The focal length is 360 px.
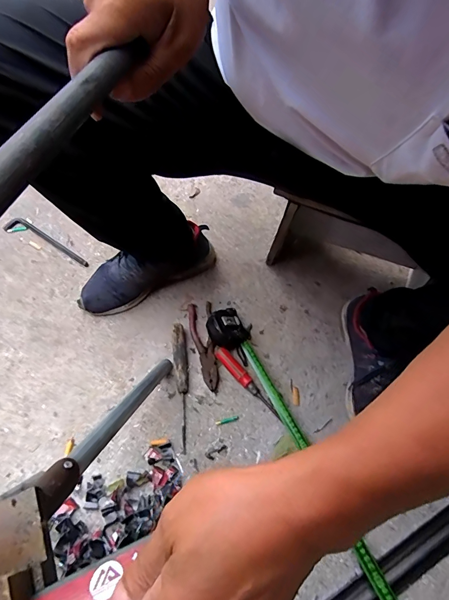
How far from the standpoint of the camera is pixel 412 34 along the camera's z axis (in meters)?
0.18

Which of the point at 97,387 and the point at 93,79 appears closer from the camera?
the point at 93,79

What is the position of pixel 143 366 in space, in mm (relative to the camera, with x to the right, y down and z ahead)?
(-151, 124, 670)

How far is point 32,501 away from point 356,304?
0.56m

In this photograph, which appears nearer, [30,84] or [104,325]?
[30,84]

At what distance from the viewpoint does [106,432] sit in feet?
1.42

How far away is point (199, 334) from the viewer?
698 millimetres

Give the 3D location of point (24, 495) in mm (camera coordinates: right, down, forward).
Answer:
(-166, 162, 297)

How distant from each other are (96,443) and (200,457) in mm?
240

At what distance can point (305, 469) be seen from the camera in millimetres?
204

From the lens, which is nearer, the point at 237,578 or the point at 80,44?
the point at 237,578

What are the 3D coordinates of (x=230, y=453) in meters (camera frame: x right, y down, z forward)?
(0.011, 0.257, 0.601)

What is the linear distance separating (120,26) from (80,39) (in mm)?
29

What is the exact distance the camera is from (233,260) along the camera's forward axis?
30.77 inches

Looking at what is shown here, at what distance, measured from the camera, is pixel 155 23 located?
0.26 metres

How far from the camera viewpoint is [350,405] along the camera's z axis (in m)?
0.63

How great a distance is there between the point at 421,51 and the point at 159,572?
0.33 meters

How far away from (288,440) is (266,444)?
0.04 meters

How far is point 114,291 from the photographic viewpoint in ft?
2.25

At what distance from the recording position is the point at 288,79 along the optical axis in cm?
27.5

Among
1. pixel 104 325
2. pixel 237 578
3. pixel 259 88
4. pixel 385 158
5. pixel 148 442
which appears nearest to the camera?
pixel 237 578

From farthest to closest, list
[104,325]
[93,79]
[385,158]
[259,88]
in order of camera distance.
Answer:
[104,325]
[259,88]
[385,158]
[93,79]

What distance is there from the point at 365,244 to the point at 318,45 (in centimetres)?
58.5
